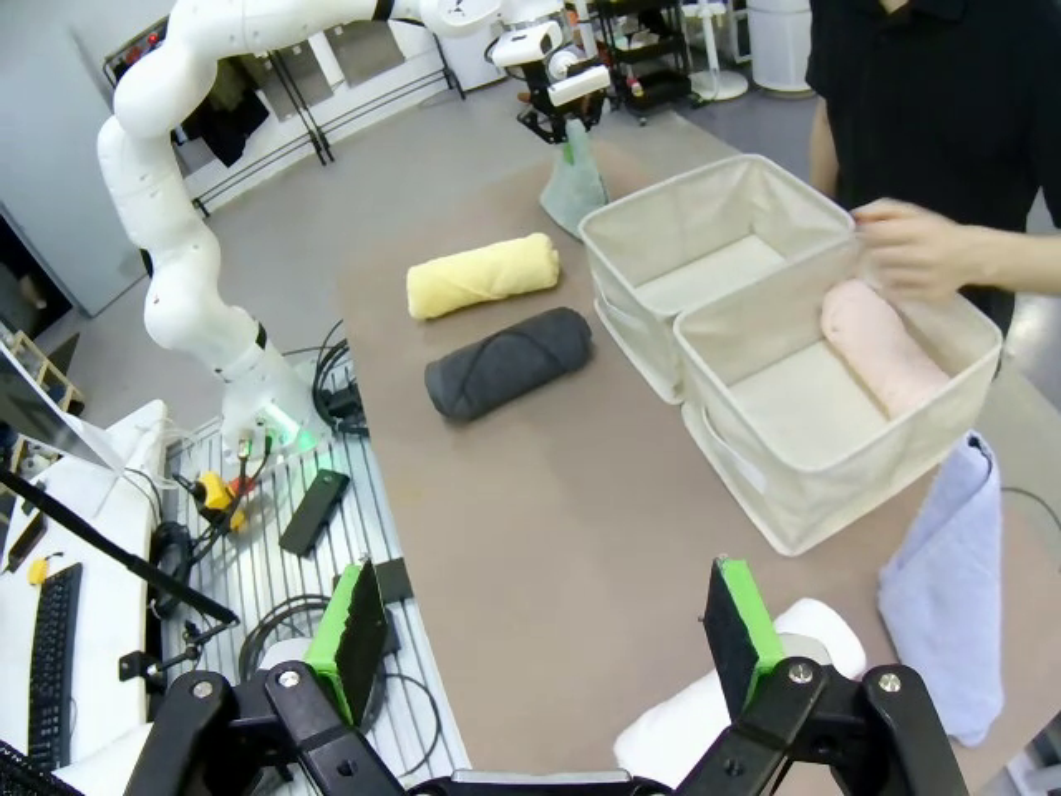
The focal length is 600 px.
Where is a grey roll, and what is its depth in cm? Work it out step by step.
Location: (521, 357)
Edge pixels: (431, 400), (587, 327)
Apparent size = √((587 - 431)² + (400 - 327)²) = 172 px
True size ≈ 20.8 cm
Depth = focal length · true size / apparent size = 600 · 20.8 / 172 = 72.6 cm
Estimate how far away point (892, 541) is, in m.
0.510
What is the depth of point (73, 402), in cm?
284.3
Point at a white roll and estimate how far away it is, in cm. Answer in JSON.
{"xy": [660, 747], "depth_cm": 40.1}
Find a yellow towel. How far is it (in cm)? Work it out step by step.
Location: (518, 266)
Edge pixels: (408, 295), (557, 256)
Apparent size = √((557 - 408)² + (295 - 256)²) = 154 px
True size ≈ 22.4 cm
Depth = focal length · true size / apparent size = 600 · 22.4 / 154 = 87.3 cm
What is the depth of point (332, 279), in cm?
268.5
